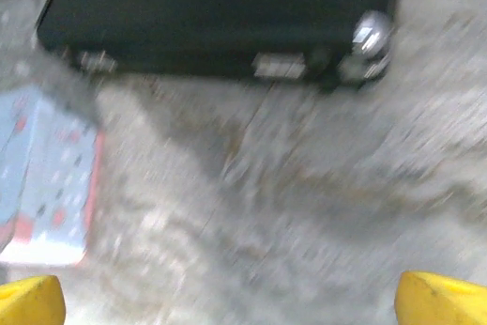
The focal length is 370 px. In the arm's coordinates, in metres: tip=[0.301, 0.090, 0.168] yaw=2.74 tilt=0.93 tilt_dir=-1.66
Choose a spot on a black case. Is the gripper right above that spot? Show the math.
Black case: at (267, 2)
Where the gripper would land: (325, 306)
Gap right in the picture: about -0.003 m
Gap up in the picture: about 0.178 m
Picture right, in the arm's axes = (cos(yaw), sin(yaw)) = (cos(2.74), sin(2.74)) = (-0.920, 0.391)
Picture up, in the arm's axes = (-sin(yaw), cos(yaw)) = (-0.391, -0.920)
Move = gap right * picture right + gap up * picture up = -0.003 * (-0.920, 0.391) + 0.178 * (-0.391, -0.920) = (-0.067, -0.165) m
Target = tip + move = (0.301, 0.090) + (-0.067, -0.165) = (0.234, -0.075) m
Distance to move = sqrt((-0.067)^2 + (-0.165)^2) = 0.178 m
Lined up (within 0.02 m)? 0.178 >= 0.02, so no
